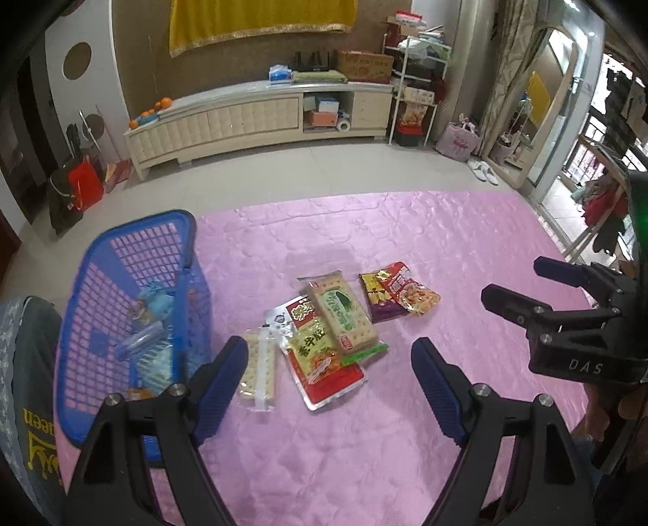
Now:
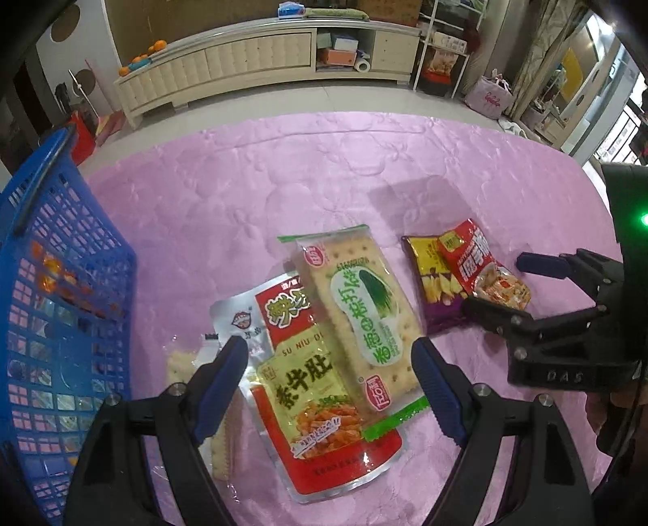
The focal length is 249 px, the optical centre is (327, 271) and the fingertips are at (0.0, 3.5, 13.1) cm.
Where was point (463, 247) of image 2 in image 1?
[391, 277]
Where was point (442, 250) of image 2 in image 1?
[379, 279]
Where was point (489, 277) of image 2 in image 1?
[409, 290]
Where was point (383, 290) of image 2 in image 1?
[347, 300]
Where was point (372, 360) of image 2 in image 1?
[343, 329]
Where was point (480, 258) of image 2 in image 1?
[402, 281]
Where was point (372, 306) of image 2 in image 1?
[342, 307]
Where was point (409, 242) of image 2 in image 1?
[362, 277]
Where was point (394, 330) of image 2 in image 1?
[353, 317]
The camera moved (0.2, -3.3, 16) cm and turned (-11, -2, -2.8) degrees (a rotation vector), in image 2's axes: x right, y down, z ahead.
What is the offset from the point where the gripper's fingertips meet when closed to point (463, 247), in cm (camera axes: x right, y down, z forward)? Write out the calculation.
Same point in image 1: (391, 277)
Lens distortion: too large to triangulate
Depth by eye ~ 15.8 cm
Right of the camera ~ 9.6 cm
Down from the camera ~ -1.7 cm
From the fingertips = (right, down, depth) - fingertips = (9.6, -1.7, 15.8) - (0.0, 3.5, 13.1) = (9.6, -5.2, 2.7) cm
Between the fingers? no
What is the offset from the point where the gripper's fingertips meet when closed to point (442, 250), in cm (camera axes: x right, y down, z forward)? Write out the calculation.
Same point in image 1: (379, 279)
Lens distortion: too large to triangulate
Depth by eye ~ 15.9 cm
Right of the camera ~ 7.9 cm
Down from the camera ~ -1.5 cm
From the fingertips = (right, down, depth) - fingertips = (7.9, -1.5, 15.9) - (0.0, 3.5, 13.1) = (7.9, -5.0, 2.8) cm
Between the fingers? no
